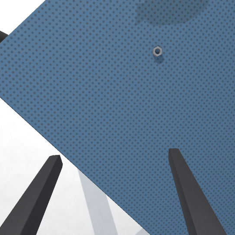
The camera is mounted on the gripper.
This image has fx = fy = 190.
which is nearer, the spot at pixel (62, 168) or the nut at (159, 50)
The closer one is the nut at (159, 50).
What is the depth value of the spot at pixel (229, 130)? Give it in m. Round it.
Close to 0.39 m.
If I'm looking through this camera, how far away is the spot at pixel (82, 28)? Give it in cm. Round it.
Close to 34 cm.
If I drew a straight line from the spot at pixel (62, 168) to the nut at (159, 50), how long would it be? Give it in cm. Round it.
That's roughly 103 cm.
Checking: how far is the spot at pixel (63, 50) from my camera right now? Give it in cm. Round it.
Somewhere near 35 cm.
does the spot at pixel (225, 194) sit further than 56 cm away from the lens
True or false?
false
